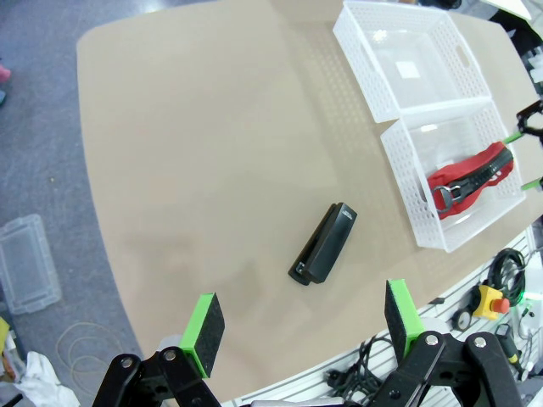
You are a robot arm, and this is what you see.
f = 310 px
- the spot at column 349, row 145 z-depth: 18.0 inches
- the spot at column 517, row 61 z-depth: 26.9 inches
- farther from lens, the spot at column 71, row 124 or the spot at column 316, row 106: the spot at column 71, row 124
